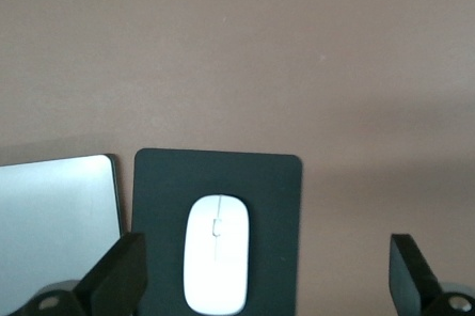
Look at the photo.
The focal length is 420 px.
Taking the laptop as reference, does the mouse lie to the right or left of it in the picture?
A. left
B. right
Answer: B
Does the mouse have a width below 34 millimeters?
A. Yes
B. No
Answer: B
